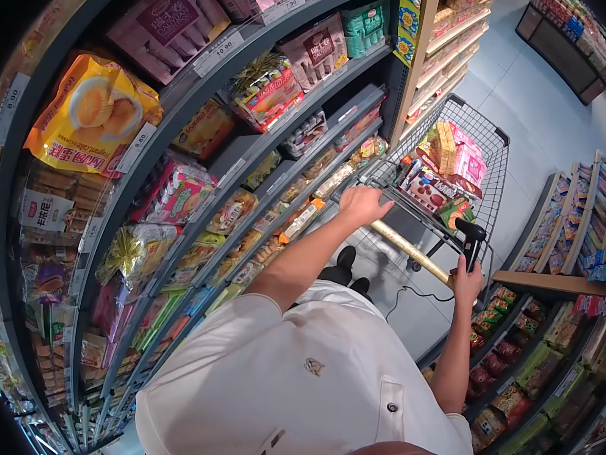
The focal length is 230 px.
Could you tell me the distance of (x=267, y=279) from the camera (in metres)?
0.372

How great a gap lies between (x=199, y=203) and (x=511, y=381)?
1.327m

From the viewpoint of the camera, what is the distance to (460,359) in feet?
1.137

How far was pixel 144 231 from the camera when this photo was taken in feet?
1.517

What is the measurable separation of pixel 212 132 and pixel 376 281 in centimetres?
122.6

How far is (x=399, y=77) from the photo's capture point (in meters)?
0.714

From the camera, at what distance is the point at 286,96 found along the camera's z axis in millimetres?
525

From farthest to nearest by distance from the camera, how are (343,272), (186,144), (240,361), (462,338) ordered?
(343,272) → (186,144) → (462,338) → (240,361)

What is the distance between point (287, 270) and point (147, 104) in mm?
369

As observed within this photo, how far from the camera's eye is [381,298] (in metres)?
1.360

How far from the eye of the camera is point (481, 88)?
1209mm

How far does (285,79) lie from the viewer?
18.03 inches

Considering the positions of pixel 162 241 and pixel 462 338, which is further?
pixel 162 241

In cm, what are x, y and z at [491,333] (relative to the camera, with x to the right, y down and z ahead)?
(111.2, 61.7, 92.9)

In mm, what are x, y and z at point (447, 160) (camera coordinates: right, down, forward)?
(561, -272, 764)

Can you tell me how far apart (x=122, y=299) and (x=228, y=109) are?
62.8 cm

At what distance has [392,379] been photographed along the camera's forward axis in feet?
0.733

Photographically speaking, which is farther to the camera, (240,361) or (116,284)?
(116,284)

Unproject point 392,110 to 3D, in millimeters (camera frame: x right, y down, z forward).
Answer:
(417, -565, 952)

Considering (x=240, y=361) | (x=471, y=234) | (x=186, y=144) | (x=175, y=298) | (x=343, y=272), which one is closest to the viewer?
(x=240, y=361)

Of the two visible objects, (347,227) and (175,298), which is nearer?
(347,227)

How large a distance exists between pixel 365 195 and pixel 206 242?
564 millimetres

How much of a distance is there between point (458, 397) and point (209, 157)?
869 millimetres
